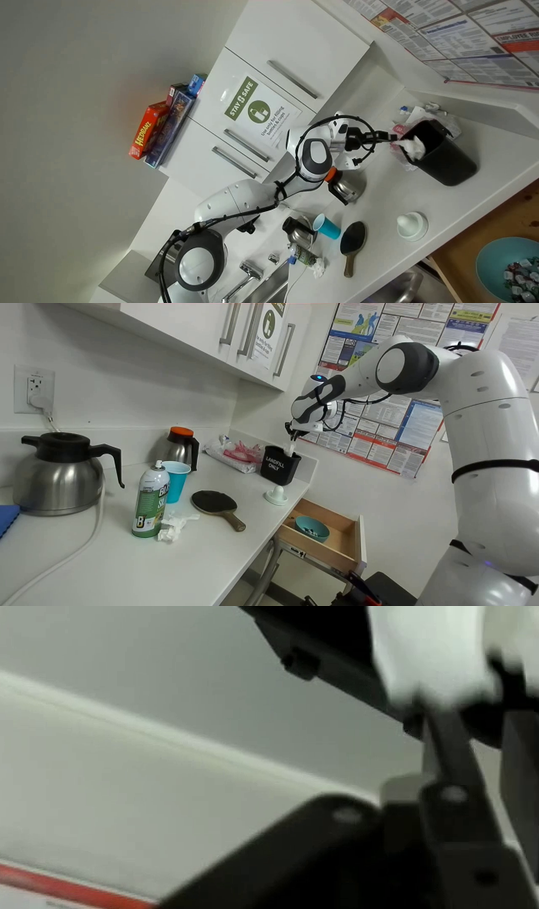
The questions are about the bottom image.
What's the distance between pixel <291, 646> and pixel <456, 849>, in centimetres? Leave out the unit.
19.2
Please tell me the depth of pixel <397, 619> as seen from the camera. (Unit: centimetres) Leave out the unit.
19.3
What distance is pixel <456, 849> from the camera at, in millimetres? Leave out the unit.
104
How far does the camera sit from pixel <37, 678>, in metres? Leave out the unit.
0.394
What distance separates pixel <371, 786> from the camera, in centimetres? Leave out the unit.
44.9
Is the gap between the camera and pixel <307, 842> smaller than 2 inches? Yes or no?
No
